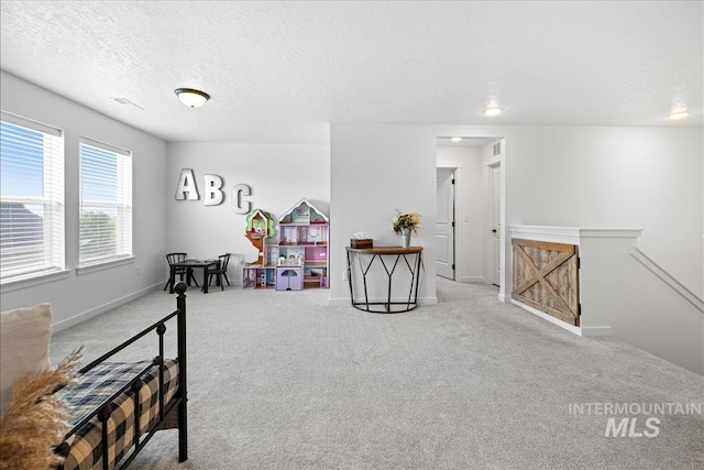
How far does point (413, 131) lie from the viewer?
14.4 feet

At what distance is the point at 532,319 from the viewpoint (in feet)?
12.3

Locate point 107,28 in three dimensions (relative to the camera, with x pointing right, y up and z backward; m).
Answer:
(-1.68, 1.42, -2.19)

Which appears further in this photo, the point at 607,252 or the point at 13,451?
the point at 607,252

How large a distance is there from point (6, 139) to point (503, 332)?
5110mm

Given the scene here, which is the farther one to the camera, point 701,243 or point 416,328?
point 701,243

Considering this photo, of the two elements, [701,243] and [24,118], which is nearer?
[24,118]

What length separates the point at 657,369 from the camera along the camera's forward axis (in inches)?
98.5

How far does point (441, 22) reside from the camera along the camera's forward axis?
7.05 feet

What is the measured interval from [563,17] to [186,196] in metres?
5.60

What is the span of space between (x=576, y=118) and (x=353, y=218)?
3.20 m

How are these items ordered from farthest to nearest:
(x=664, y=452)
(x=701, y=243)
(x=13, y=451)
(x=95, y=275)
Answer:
1. (x=701, y=243)
2. (x=95, y=275)
3. (x=664, y=452)
4. (x=13, y=451)

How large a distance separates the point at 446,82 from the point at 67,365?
332 centimetres

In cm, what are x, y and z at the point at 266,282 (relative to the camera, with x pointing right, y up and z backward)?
(-146, -81, -549)

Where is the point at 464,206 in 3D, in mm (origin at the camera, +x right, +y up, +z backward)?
(2116, 537, -5996)

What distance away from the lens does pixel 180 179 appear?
559 cm

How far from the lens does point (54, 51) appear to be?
2480 millimetres

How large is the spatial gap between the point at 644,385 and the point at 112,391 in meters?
3.20

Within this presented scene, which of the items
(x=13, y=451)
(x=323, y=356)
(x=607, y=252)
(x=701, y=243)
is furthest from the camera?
(x=701, y=243)

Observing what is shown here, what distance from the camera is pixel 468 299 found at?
15.2 feet

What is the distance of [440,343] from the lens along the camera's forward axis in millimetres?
3031

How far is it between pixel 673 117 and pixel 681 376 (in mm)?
3558

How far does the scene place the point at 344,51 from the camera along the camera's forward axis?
8.23 ft
